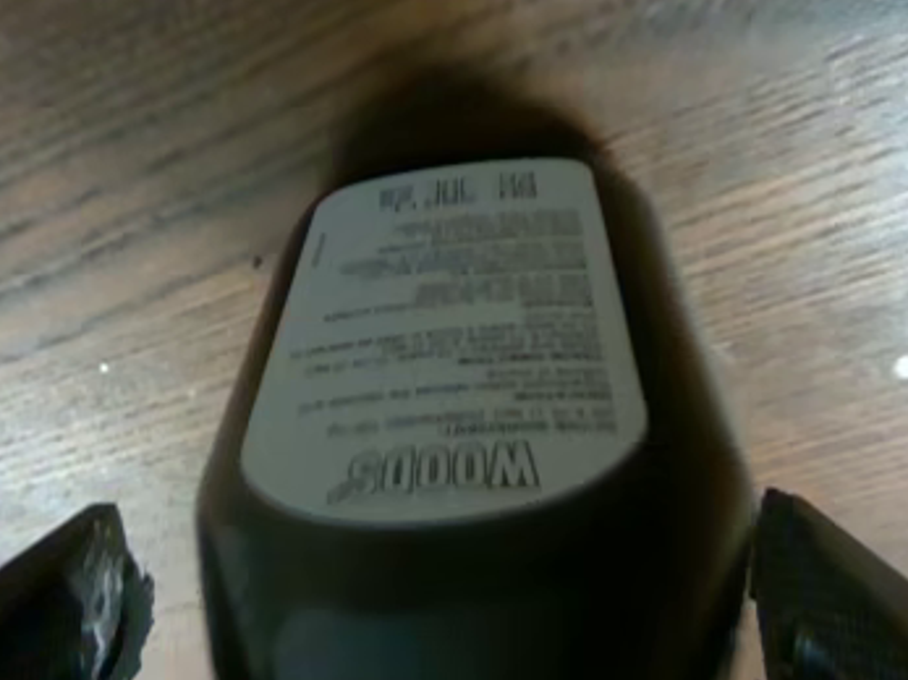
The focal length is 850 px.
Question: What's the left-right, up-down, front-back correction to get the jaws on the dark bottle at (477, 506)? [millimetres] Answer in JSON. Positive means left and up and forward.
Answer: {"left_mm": -6, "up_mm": 23, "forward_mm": -18}

